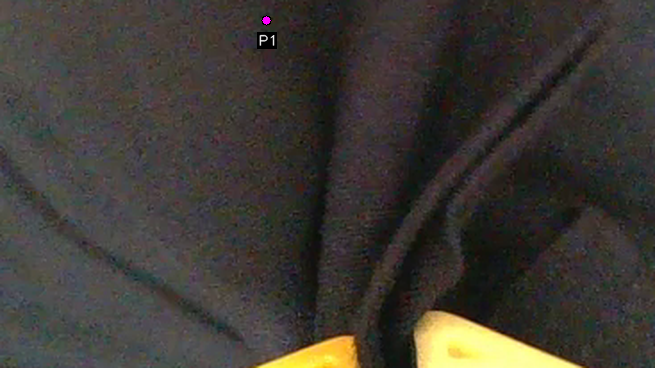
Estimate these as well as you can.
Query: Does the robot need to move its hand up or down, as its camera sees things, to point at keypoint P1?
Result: up
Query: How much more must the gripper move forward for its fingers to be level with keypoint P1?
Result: 59 millimeters
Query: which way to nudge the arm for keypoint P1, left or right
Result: left
